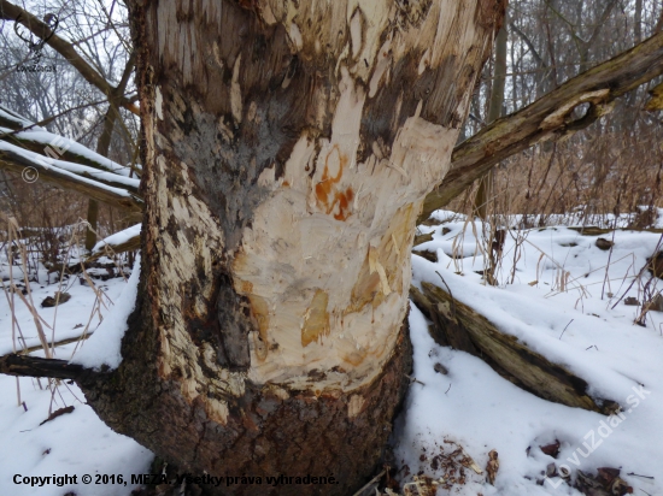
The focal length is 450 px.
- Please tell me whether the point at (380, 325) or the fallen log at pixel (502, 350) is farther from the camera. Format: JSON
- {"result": "fallen log at pixel (502, 350)"}
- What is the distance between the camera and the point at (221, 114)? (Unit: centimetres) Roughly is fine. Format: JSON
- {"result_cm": 57}
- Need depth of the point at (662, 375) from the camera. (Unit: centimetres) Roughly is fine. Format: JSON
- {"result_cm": 93}
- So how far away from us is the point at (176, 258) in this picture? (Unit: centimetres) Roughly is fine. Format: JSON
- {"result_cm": 66}
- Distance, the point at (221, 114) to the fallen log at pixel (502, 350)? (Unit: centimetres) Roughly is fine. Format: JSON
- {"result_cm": 78}
